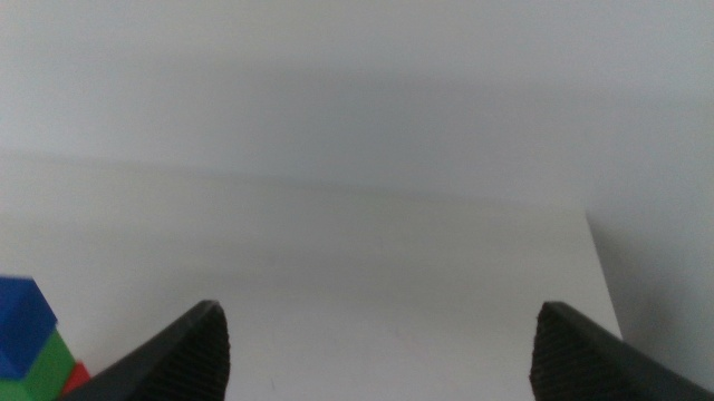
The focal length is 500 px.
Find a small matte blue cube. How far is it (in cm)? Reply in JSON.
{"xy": [28, 321], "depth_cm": 35.3}
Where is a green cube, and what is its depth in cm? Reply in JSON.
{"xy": [40, 378], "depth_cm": 37.5}
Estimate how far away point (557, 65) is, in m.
0.55
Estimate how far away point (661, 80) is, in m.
0.55
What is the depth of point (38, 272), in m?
0.56
